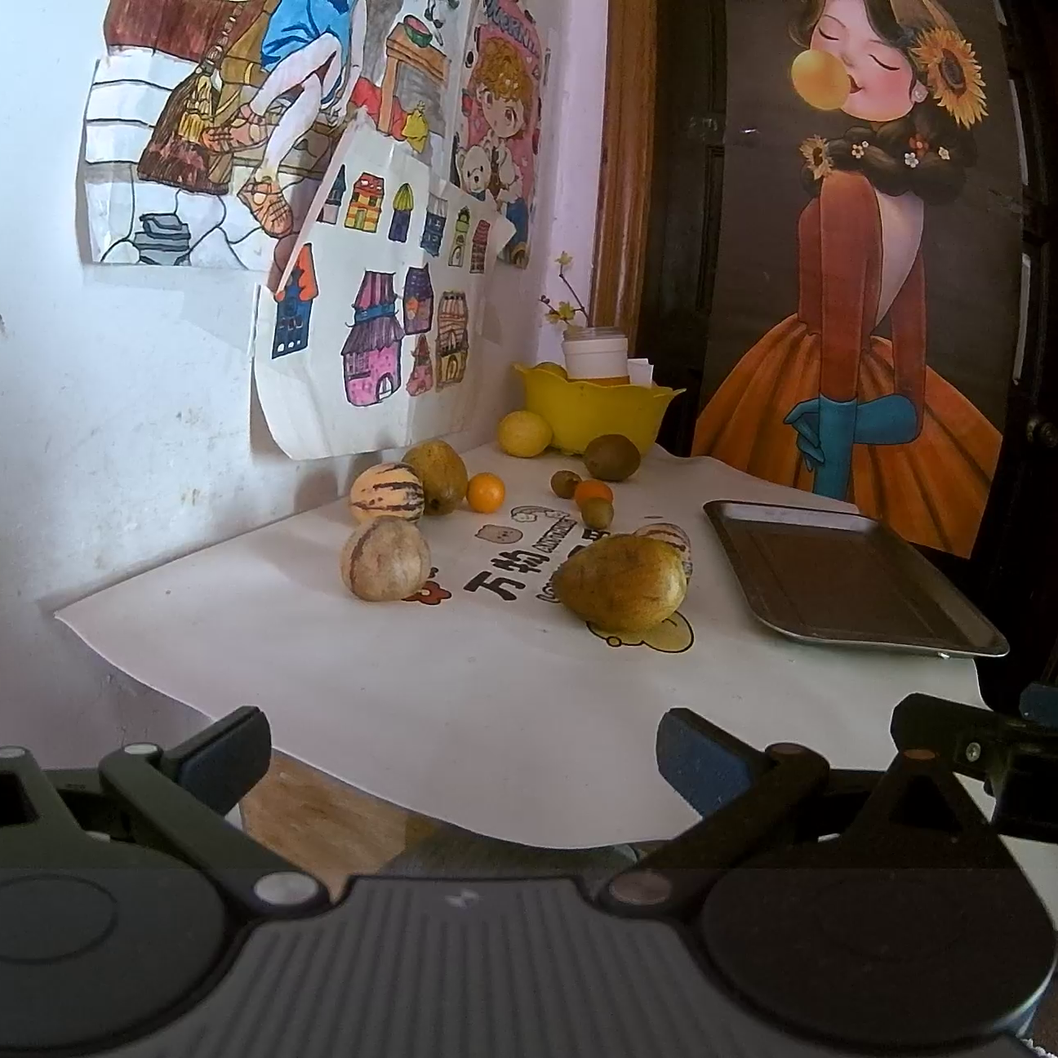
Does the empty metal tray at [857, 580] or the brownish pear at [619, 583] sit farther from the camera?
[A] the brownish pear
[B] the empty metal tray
B
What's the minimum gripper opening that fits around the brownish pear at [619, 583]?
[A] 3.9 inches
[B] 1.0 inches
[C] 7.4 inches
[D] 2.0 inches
D
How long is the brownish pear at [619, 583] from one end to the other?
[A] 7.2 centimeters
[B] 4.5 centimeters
A
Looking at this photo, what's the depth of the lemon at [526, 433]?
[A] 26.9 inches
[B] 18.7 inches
A
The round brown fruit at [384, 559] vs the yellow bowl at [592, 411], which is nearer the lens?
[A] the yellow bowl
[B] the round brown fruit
B
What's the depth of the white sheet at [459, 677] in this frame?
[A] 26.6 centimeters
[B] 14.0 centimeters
A
